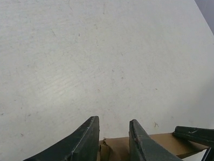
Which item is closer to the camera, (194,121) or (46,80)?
(46,80)

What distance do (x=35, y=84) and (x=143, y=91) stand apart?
0.527ft

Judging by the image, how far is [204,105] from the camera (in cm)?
41.4

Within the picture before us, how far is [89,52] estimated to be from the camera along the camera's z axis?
0.279 meters

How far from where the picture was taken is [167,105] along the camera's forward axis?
0.338 m

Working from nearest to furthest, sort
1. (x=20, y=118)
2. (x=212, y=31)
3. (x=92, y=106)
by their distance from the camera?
(x=20, y=118), (x=92, y=106), (x=212, y=31)

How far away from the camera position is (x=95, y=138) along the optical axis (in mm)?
130

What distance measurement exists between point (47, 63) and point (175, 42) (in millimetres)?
293

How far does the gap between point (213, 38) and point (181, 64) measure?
0.244 metres

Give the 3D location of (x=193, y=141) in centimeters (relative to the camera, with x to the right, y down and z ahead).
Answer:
(7.7, 5.4, 18.0)

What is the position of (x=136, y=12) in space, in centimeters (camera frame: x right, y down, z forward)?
(5.3, -12.0, 38.6)

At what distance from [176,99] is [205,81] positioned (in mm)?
140

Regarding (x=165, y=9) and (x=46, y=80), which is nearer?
(x=46, y=80)

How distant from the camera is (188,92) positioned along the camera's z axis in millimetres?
394

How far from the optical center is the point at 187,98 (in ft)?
1.265

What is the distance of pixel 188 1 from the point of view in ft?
1.857

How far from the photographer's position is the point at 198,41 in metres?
0.507

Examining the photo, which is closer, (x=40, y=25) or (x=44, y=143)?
(x=44, y=143)

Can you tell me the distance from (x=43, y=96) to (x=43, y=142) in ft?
0.152

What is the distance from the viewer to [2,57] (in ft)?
0.687

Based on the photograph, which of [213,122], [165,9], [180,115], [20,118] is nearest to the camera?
[20,118]

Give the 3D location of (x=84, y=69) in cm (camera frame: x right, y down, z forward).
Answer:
(-2.7, -1.2, 26.4)

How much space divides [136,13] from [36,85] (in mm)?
241
